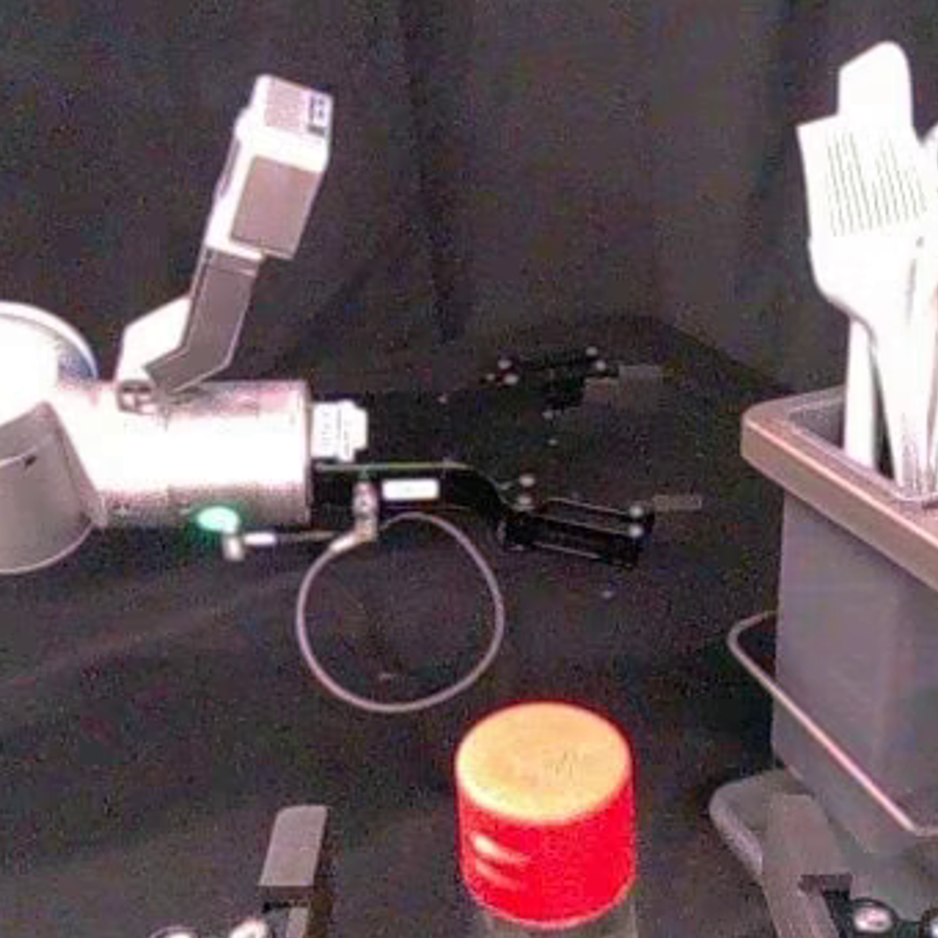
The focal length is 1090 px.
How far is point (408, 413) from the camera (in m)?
0.44
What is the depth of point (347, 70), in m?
0.77
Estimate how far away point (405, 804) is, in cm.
40.7
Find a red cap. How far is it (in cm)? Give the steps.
Pixel: (546, 771)
Opposite edges: (540, 702), (549, 925)
Size in pixels = sqrt((549 - 540)**2 + (925 - 702)**2) = 223 px
Physical size ~ 3.5 cm
Depth = focal length * physical size / size in pixels = 1090 * 3.5 / 223 = 17.1 cm
